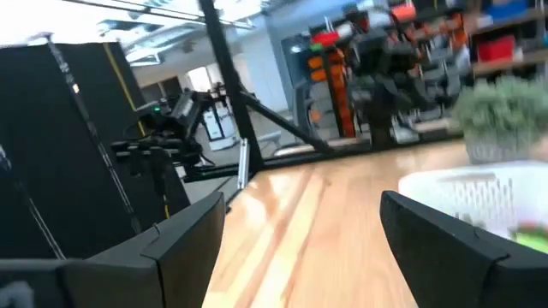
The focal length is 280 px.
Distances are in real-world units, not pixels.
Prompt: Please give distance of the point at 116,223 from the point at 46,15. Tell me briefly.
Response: Somewhere around 2.57 m.

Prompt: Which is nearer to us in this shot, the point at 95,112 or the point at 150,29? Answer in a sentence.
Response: The point at 95,112 is the nearer one.

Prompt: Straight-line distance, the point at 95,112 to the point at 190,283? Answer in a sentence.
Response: That's roughly 2.46 m.

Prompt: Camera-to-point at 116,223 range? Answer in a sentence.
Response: That's 2.16 m.

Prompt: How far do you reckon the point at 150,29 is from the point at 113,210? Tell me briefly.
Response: Approximately 3.13 m.

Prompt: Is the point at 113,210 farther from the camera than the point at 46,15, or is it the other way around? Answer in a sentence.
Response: The point at 46,15 is the more distant one.

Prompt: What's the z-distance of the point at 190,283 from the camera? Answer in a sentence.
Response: It's 0.07 m away.

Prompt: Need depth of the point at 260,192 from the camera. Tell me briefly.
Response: Somewhere near 0.70 m.

